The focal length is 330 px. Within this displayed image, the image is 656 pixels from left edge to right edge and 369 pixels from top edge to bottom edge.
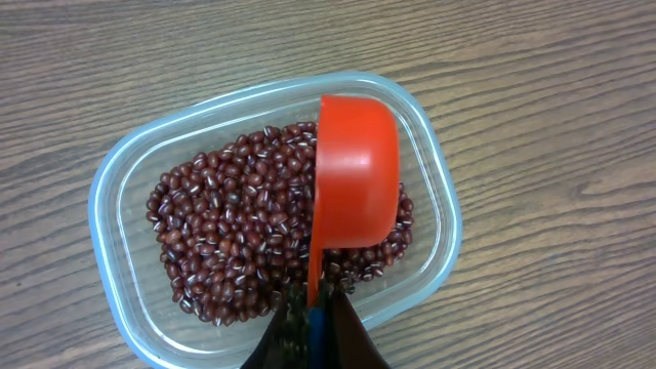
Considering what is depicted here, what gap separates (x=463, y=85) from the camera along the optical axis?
24.6 centimetres

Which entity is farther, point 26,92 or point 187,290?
point 26,92

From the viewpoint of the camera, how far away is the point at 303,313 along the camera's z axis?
0.075m

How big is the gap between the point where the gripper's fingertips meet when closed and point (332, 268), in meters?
0.080

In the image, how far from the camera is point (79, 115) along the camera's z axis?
0.684 ft

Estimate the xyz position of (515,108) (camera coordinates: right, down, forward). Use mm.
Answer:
(143, -56, 249)

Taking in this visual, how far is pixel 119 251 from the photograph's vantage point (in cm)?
13.8

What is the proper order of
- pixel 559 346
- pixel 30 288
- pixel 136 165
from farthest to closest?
pixel 559 346 > pixel 30 288 > pixel 136 165

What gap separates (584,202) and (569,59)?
0.112m

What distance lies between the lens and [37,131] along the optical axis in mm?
204

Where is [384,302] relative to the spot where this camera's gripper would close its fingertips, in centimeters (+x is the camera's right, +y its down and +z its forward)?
(2.7, 1.9, 5.6)

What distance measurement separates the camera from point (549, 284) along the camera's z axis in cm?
23.7

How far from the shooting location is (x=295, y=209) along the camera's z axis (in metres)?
0.166

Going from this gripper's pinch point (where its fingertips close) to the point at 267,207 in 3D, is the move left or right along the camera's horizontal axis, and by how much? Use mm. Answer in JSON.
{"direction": "left", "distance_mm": 28}

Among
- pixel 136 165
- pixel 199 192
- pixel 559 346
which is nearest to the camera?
pixel 136 165

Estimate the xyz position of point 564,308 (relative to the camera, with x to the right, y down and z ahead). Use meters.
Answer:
(0.172, 0.090, 0.237)

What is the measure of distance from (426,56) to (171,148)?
18.8cm

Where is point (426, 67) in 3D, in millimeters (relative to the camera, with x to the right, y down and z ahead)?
(74, -85, 243)

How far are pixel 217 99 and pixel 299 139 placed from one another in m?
0.045

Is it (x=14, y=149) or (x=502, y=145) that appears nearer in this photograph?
(x=14, y=149)

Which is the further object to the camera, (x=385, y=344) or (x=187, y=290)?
(x=385, y=344)

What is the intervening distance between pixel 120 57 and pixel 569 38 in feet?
1.092

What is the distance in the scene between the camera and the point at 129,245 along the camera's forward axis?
0.145m

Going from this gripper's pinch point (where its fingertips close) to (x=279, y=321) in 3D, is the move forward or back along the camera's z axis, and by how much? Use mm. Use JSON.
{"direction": "back", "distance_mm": 24}

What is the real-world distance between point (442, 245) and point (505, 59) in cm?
17.7

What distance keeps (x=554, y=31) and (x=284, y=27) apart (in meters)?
0.212

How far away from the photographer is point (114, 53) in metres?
0.215
